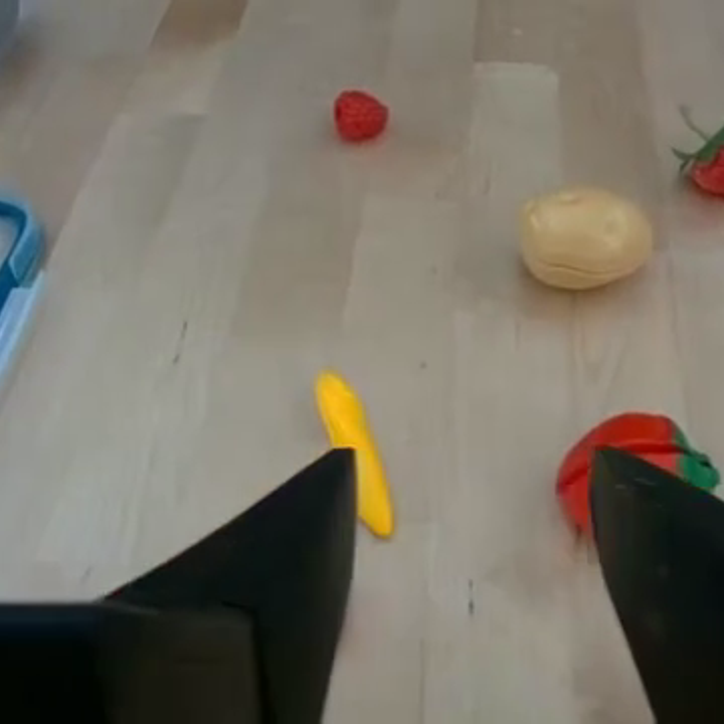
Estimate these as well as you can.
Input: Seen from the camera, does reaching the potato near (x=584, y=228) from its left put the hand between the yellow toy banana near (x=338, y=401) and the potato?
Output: yes
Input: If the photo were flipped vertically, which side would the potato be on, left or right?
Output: right
